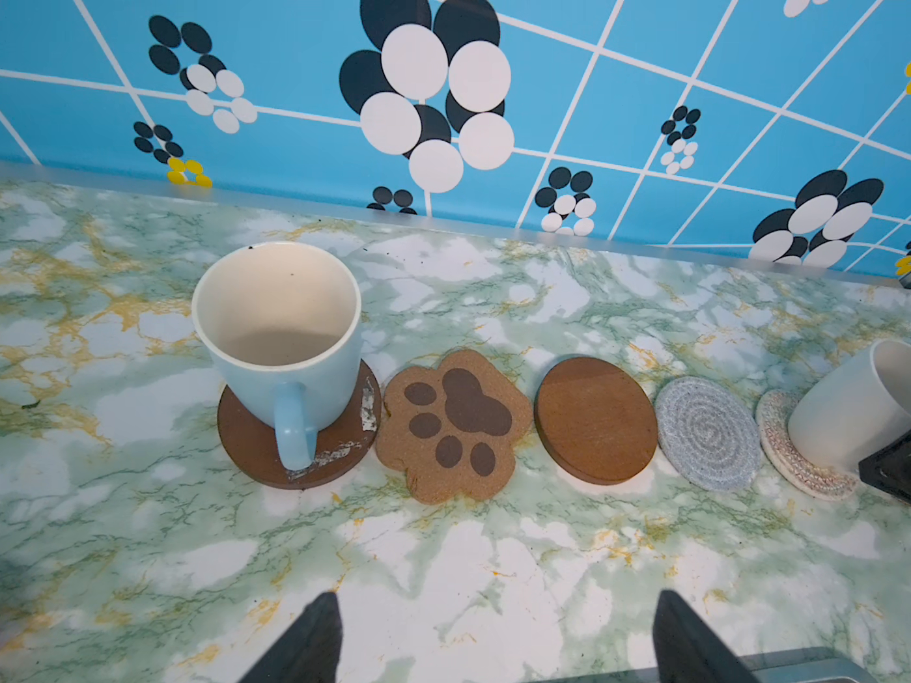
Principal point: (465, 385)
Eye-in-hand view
Estimate where the brown disc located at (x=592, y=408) is relative to the camera in 3D, returning x, y, z in millimeters with axes x right, y down, z forward.
=> (90, 34, 383)
What would the coordinates of the light blue cup be in the camera's reference frame (x right, y down, z forward), in millimeters?
=> (-138, -37, 281)
Identify the white mug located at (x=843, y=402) and give its position relative to the camera as x, y, z in millimeters, using the axes x right, y down, z forward.
=> (289, 28, 357)
